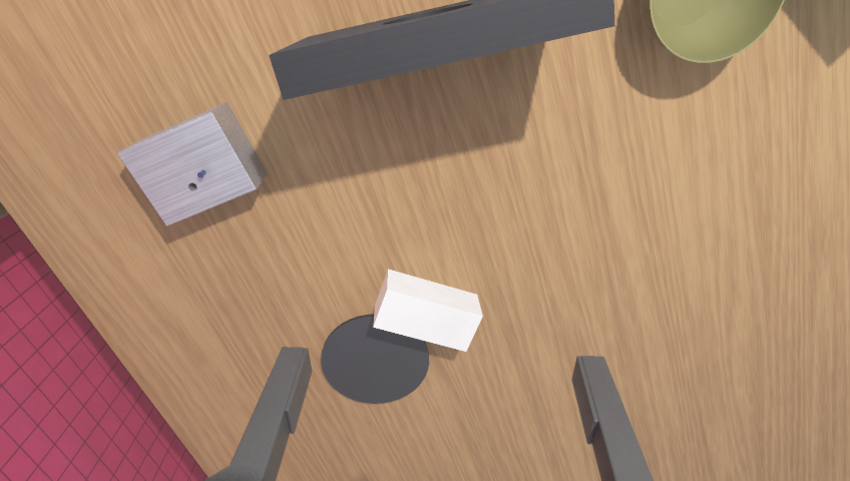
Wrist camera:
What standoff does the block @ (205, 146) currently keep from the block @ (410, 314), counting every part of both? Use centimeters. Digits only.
12.6
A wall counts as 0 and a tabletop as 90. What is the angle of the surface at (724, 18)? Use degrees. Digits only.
40
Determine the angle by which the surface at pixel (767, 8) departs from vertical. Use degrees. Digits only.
6
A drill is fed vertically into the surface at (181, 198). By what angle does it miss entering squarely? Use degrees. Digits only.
0
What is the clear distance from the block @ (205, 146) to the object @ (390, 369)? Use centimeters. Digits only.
14.8
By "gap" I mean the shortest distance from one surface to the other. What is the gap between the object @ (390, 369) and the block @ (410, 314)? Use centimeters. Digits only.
0.7
